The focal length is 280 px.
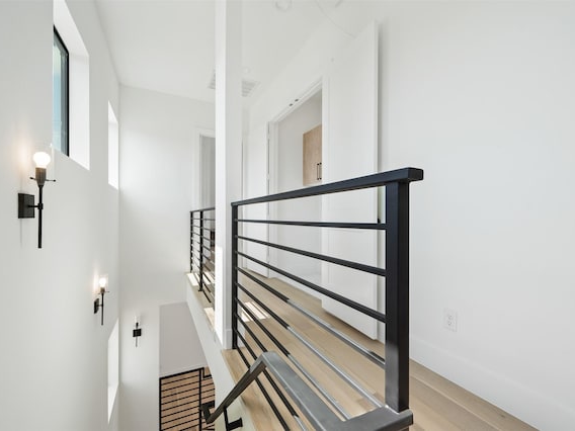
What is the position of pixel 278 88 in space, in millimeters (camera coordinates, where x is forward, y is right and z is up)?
(3730, -117, 1696)

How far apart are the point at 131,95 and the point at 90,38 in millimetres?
1810

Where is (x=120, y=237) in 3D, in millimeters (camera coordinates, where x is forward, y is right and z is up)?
(3988, -2384, -310)

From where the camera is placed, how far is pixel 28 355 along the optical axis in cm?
134

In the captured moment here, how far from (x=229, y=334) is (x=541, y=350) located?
5.54 feet

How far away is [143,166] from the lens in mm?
4139

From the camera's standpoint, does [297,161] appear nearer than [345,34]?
No

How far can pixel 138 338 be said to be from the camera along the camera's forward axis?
4058mm

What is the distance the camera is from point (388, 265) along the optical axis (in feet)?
2.35

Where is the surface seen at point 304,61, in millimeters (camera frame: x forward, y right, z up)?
(3078, 182, 1701)

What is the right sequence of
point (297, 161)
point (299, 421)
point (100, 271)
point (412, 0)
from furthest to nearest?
point (297, 161) > point (100, 271) > point (412, 0) > point (299, 421)

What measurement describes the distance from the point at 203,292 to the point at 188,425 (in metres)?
2.82

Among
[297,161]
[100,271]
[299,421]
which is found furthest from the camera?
[297,161]

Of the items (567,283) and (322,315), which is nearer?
(567,283)

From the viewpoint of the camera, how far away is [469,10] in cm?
152

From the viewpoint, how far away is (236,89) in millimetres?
1982

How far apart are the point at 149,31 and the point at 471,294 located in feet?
11.9

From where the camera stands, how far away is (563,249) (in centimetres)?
118

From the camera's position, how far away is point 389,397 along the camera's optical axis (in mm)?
706

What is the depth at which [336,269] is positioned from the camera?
2.38 meters

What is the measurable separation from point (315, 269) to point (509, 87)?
10.8 feet

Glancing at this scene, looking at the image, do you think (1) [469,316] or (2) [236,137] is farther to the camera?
(2) [236,137]

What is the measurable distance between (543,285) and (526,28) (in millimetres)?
1172
